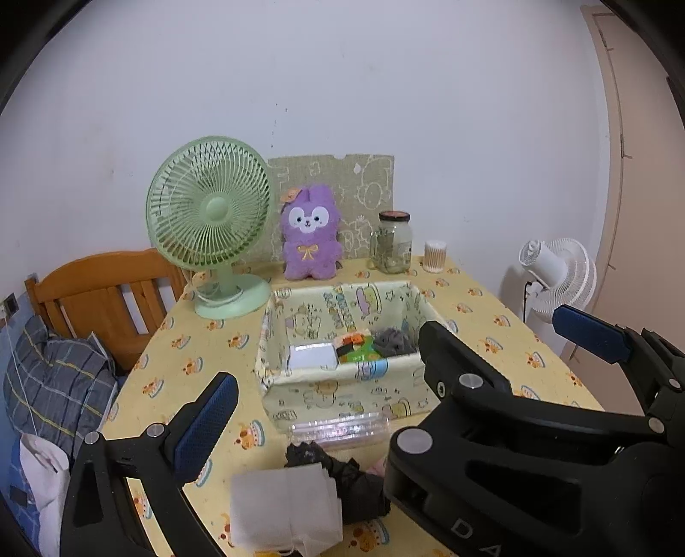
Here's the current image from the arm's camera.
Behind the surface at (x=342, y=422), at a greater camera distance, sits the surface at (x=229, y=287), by 27 centimeters.
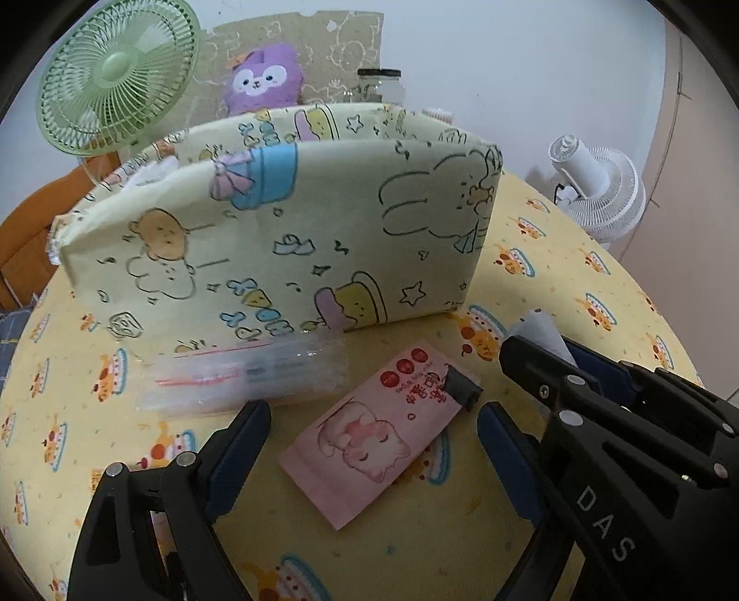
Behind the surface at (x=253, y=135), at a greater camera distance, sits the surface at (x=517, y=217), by 9 centimeters.
